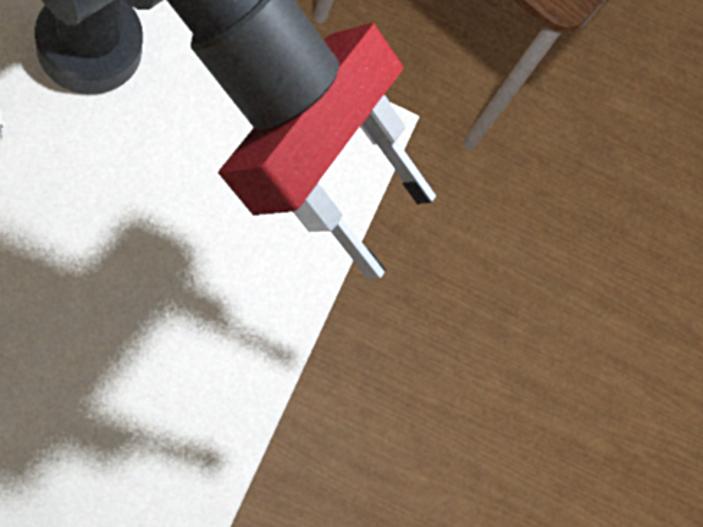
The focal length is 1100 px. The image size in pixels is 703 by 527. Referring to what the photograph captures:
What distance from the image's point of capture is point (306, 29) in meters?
0.710

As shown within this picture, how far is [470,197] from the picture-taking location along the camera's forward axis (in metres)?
2.070

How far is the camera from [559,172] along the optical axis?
2128 mm

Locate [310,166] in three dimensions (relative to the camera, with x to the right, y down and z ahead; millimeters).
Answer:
(-27, -64, 721)

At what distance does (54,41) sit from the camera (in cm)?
102.0

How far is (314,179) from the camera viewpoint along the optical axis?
72.4cm

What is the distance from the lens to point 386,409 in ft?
6.243

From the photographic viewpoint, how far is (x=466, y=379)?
1.951 meters

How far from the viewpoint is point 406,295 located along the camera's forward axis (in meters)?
1.979

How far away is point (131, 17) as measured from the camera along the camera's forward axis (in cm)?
104.5
